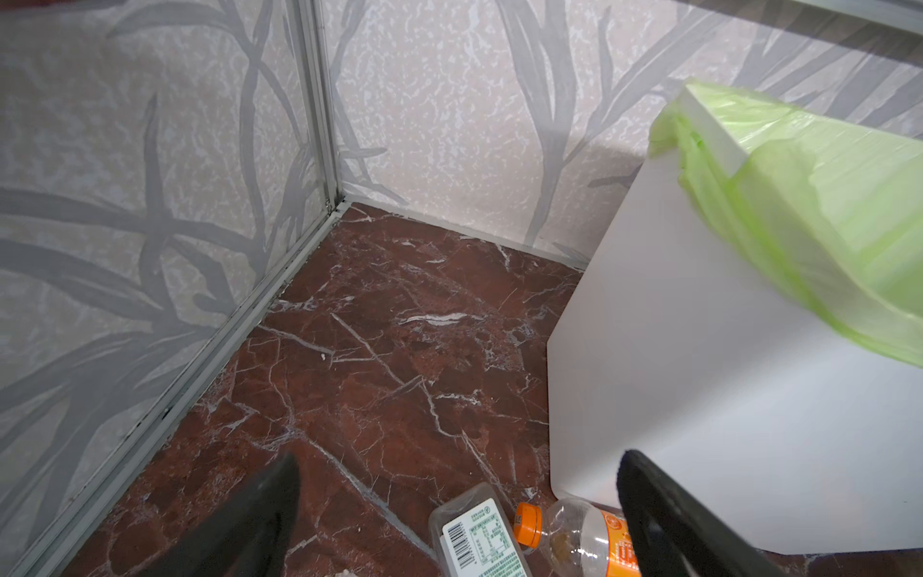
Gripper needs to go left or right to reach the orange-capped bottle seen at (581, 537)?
right
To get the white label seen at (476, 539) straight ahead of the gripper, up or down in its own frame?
down
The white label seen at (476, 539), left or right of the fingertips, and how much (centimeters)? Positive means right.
1.6
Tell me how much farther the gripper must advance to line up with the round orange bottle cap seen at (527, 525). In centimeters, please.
10.7
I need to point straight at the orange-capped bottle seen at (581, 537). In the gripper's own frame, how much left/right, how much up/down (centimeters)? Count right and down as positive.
(10.9, 22.2)
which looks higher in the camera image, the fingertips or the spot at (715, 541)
the fingertips
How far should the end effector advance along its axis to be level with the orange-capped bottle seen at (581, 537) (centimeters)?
9.9
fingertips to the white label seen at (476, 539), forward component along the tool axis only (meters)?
0.096
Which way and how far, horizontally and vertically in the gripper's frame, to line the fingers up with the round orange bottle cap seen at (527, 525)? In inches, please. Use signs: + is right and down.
(2.5, 8.7)
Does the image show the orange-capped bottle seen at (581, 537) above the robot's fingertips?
no
